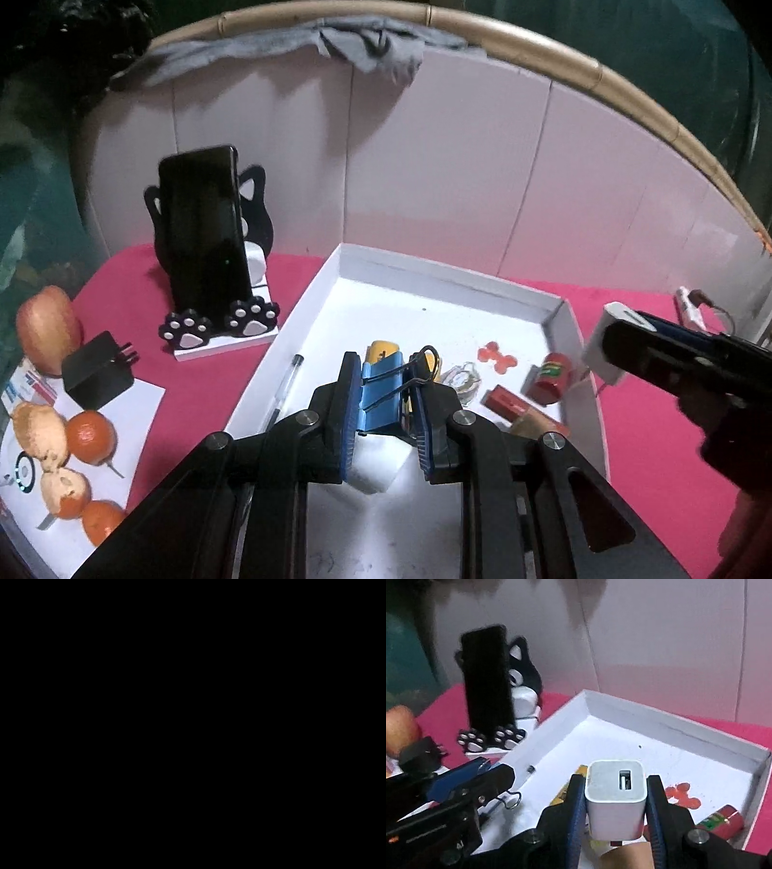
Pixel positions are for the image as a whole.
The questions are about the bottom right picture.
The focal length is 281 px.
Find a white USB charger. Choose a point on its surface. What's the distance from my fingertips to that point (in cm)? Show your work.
Where the fingertips would meet: at (617, 786), depth ≈ 12.9 cm
White USB charger: at (616, 798), depth ≈ 10.6 cm
Forward = object depth - fingertip depth = 10.6 - 12.9 = -2.3 cm
Right of the fingertips ≈ -0.1 cm
Down from the fingertips ≈ -0.2 cm
Distance = √(forward² + right² + down²) = √((-2.3)² + (-0.1)² + (-0.2)²) = 2.3 cm
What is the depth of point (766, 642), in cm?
27.0
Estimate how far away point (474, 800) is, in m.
0.143
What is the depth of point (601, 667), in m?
0.383
